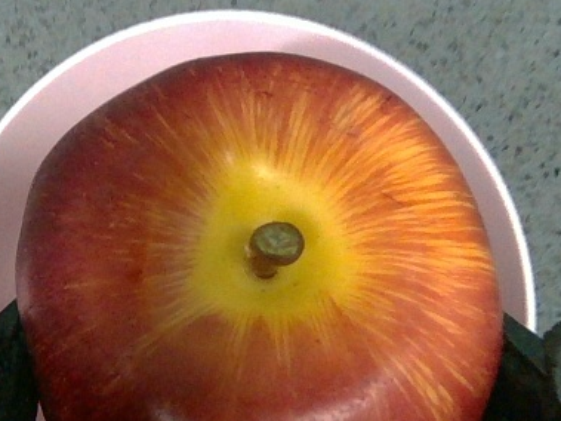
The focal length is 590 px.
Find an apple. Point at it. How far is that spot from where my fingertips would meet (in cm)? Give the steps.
Where the fingertips would meet: at (253, 318), depth ≈ 10.2 cm
Apple: at (258, 294), depth ≈ 7.6 cm
Ahead = object depth - fingertip depth = 7.6 - 10.2 = -2.6 cm
Right of the fingertips ≈ -0.2 cm
Down from the fingertips ≈ -0.8 cm
Total distance = √(ahead² + right² + down²) = √((-2.6)² + (-0.2)² + (-0.8)²) = 2.7 cm
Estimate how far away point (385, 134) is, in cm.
8.2
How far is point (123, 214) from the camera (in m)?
0.079
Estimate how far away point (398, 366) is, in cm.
7.2
